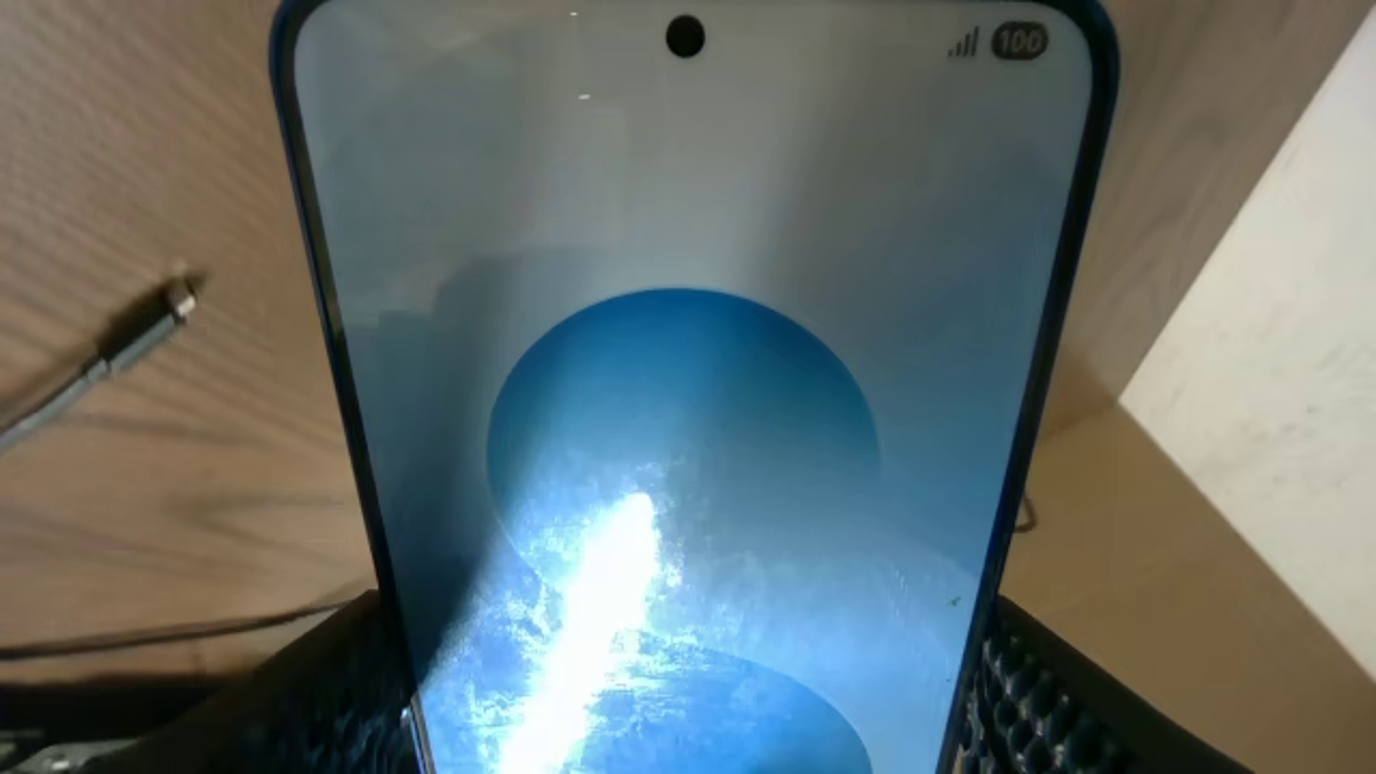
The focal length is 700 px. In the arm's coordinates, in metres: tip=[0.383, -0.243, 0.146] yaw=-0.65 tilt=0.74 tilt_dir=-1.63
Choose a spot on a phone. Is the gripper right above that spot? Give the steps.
Phone: pixel (695, 218)
Spot straight below the gripper: (686, 634)
Offset right in the image ≈ 0.014 m
Offset up in the image ≈ 0.049 m
Image right, in the arm's axes = (cos(yaw), sin(yaw)) = (cos(-0.65), sin(-0.65)) = (0.796, -0.605)
Image up, in the arm's axes = (-sin(yaw), cos(yaw)) = (0.605, 0.796)
Move = offset right × image right + offset up × image up = 0.014 × (0.796, -0.605) + 0.049 × (0.605, 0.796) = (0.041, 0.031) m
Goal = tip + move = (0.383, -0.243) + (0.041, 0.031) = (0.424, -0.212) m
Distance to move = √(0.041² + 0.031²) = 0.051 m
Lined up (within 0.02 m)? 0.051 ≥ 0.02, so no
